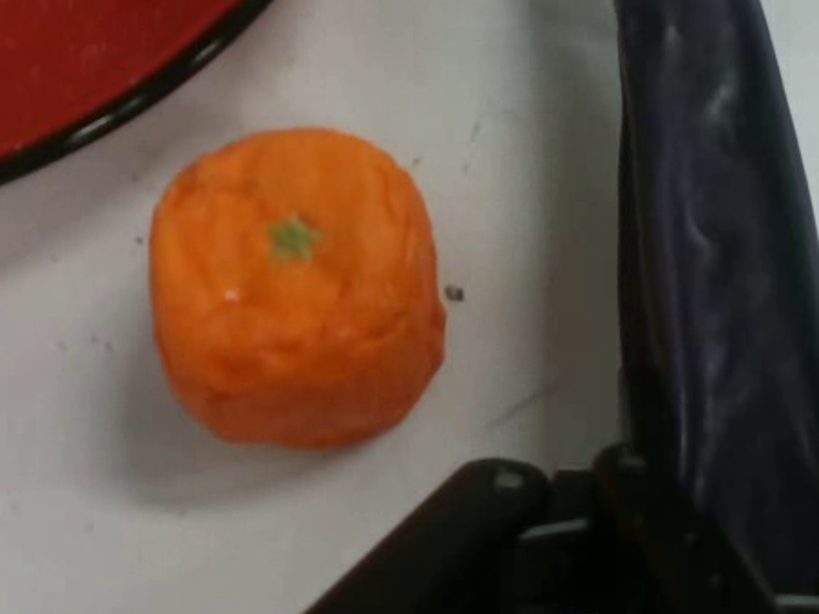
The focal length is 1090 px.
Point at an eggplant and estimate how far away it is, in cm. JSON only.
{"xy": [729, 343], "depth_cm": 16.4}
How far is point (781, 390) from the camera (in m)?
0.160
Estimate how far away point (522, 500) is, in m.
0.131
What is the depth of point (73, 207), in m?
0.246
